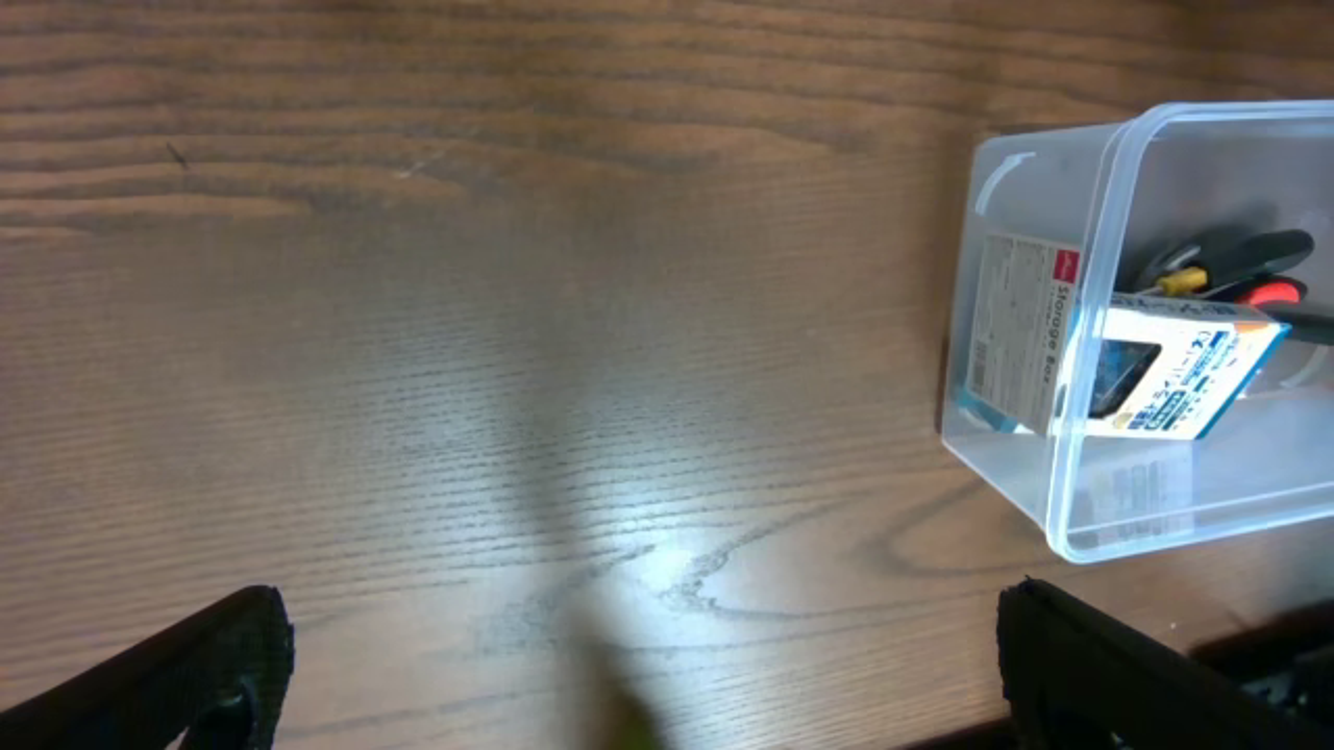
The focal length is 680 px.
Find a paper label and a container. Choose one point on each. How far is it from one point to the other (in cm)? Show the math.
Paper label: pixel (1030, 267), depth ≈ 28.6 cm
Container: pixel (1114, 188), depth ≈ 23.9 cm
Difference in the image plane ≈ 2.2 cm
Depth difference = 28.6 - 23.9 = 4.7 cm
Straight-line distance = sqrt(difference in the image plane^2 + depth difference^2) = sqrt(2.2^2 + 4.7^2) = 5.2 cm
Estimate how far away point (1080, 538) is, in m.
0.29
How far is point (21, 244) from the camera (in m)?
0.24
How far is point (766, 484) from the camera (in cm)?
35.4
